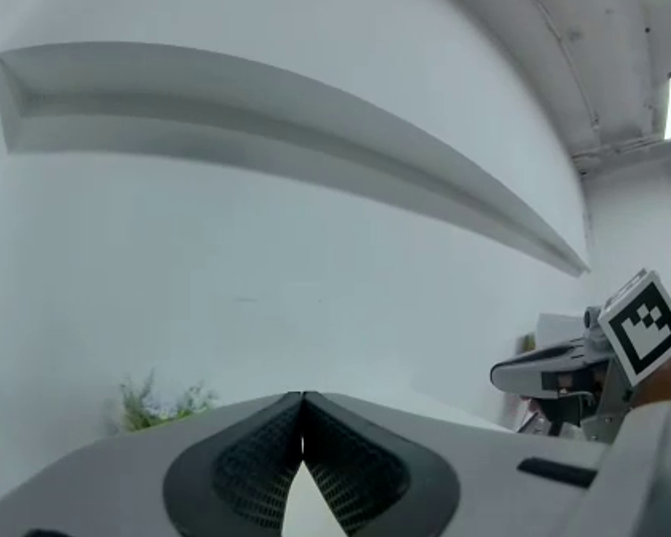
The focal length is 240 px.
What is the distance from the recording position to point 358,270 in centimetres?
63.2

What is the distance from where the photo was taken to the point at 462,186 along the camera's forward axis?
2.887 feet

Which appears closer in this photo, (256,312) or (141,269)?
(141,269)

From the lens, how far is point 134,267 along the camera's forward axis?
0.36 meters

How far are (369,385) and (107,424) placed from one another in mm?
643

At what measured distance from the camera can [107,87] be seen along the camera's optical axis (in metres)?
0.30

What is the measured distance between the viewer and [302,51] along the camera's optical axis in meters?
0.39

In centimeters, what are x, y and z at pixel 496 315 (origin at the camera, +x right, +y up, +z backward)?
(78.0, -22.3, -107.2)

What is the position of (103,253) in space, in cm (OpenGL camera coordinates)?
(-43.0, 3.0, -32.8)

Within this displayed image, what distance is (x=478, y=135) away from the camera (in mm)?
728

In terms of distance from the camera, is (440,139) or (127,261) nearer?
(127,261)

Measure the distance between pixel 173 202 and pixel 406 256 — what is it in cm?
63.5

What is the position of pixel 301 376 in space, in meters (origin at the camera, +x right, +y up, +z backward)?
(-0.076, -0.255, -0.533)

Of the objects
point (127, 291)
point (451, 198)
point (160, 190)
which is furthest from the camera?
point (451, 198)

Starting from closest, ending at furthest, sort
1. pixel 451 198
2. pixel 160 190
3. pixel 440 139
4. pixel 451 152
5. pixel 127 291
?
1. pixel 127 291
2. pixel 160 190
3. pixel 440 139
4. pixel 451 152
5. pixel 451 198

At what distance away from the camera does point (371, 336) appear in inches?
25.58

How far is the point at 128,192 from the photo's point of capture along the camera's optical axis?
1.168ft

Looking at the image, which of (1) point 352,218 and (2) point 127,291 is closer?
(2) point 127,291

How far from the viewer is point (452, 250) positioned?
0.87 m

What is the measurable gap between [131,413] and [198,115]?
2.022ft

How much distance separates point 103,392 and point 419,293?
856 millimetres

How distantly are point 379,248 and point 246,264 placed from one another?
0.37 meters

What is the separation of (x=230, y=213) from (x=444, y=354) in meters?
0.84
